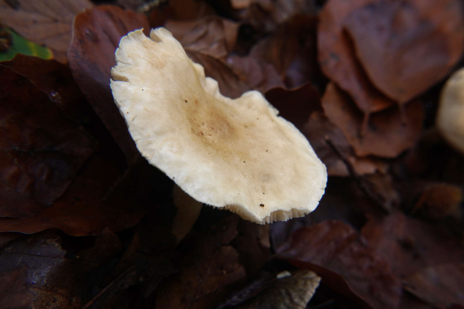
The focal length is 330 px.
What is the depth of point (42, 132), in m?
0.108
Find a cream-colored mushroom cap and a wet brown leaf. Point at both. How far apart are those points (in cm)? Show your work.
Cream-colored mushroom cap: at (213, 133), depth ≈ 10.6 cm
Wet brown leaf: at (101, 61), depth ≈ 11.2 cm
Difference in the image plane ≈ 4.6 cm
Depth difference = 11.2 - 10.6 = 0.6 cm
Straight-line distance = sqrt(difference in the image plane^2 + depth difference^2) = sqrt(4.6^2 + 0.6^2) = 4.6 cm
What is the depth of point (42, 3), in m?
0.147
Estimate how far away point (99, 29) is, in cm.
11.8
